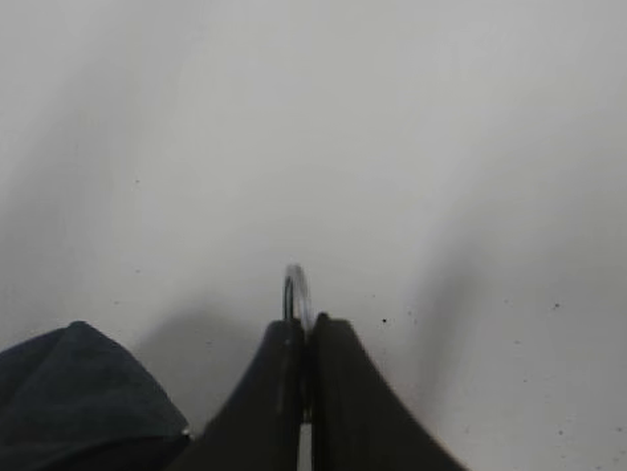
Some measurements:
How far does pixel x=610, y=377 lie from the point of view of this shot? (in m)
0.229 m.
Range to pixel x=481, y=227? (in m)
0.264 m.
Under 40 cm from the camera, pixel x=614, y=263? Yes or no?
Yes.
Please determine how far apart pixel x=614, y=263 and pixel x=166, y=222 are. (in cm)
19.0 cm.
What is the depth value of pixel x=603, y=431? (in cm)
22.3 cm.
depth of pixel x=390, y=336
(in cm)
25.4 cm.
